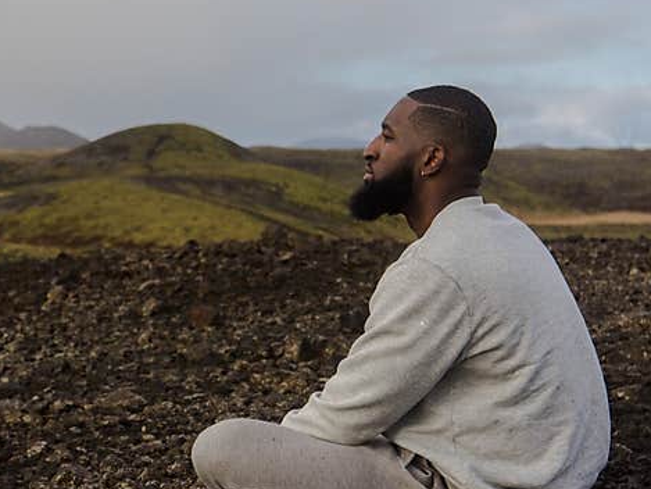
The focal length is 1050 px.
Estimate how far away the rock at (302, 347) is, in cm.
838.3
